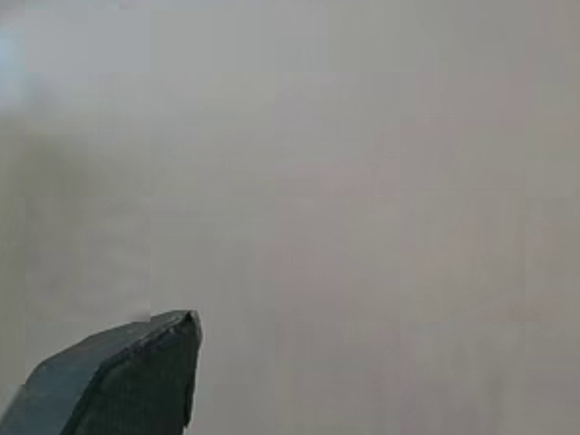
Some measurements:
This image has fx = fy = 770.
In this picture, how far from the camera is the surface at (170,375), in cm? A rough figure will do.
Approximately 9 cm.
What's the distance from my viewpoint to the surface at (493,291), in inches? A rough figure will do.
Maybe 6 in.
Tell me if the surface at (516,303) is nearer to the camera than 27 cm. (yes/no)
Yes
